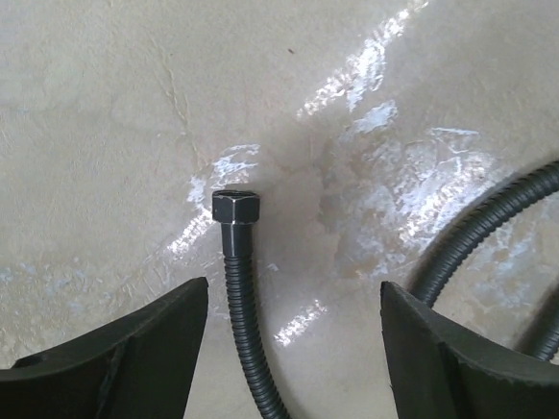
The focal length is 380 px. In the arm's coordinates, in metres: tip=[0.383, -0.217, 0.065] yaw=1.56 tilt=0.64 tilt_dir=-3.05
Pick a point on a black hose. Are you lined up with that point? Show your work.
Black hose: pixel (547, 332)
Spot straight below the gripper: (303, 253)
Error right in the picture ≈ 0.127 m
Error up in the picture ≈ -0.038 m
Picture right, in the arm's axes = (cos(yaw), sin(yaw)) = (cos(1.56), sin(1.56)) = (0.011, 1.000)
Picture up, in the arm's axes = (-sin(yaw), cos(yaw)) = (-1.000, 0.011)
Move = error right × picture right + error up × picture up = 0.127 × (0.011, 1.000) + (-0.038) × (-1.000, 0.011) = (0.039, 0.127) m
Goal = tip + move = (0.383, -0.217) + (0.039, 0.127) = (0.422, -0.090) m
Distance to move = √(0.039² + 0.127²) = 0.133 m
Lined up (within 0.02 m)? 0.133 ≥ 0.02, so no
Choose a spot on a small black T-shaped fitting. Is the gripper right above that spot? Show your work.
Small black T-shaped fitting: pixel (235, 208)
Spot straight below the gripper: (303, 253)
Error right in the picture ≈ -0.028 m
Error up in the picture ≈ 0.028 m
Picture right, in the arm's axes = (cos(yaw), sin(yaw)) = (cos(1.56), sin(1.56)) = (0.011, 1.000)
Picture up, in the arm's axes = (-sin(yaw), cos(yaw)) = (-1.000, 0.011)
Move = error right × picture right + error up × picture up = -0.028 × (0.011, 1.000) + 0.028 × (-1.000, 0.011) = (-0.028, -0.028) m
Goal = tip + move = (0.383, -0.217) + (-0.028, -0.028) = (0.355, -0.245) m
Distance to move = √((-0.028)² + (-0.028)²) = 0.040 m
Lined up (within 0.02 m)? 0.040 ≥ 0.02, so no
